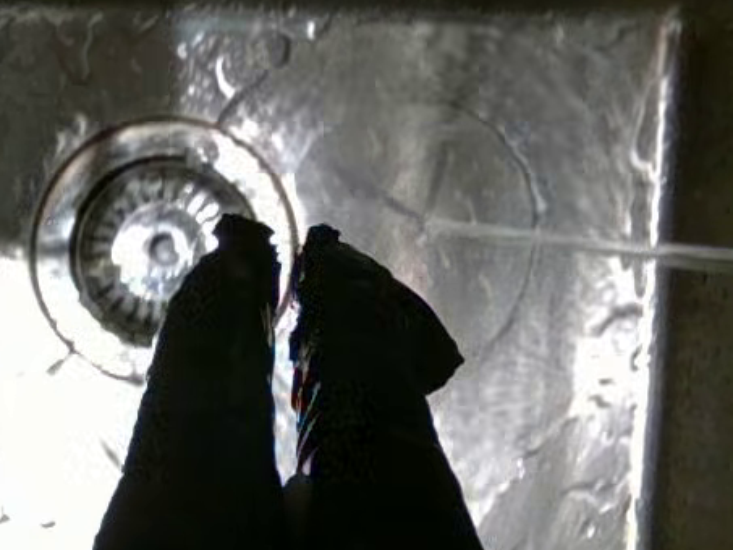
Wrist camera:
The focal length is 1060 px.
<question>How far does the drain at pixel (143, 241) sit from the surface at (571, 7)? Reply in plain English.</question>
<answer>About 8.0 inches, straight-line.</answer>
<question>how far is the surface at (685, 138) from the surface at (185, 83) in real life
Reply in plain English.</question>
<answer>It's about 8.4 inches.</answer>
<question>how far apart the surface at (521, 245) and the surface at (672, 54)
Reply in plain English.</question>
<answer>Looks like 4.0 inches.</answer>
<question>Give the depth of the drain at pixel (143, 241) relative to the camera. Reply in plain English.</question>
<answer>Somewhere near 17.3 inches.</answer>
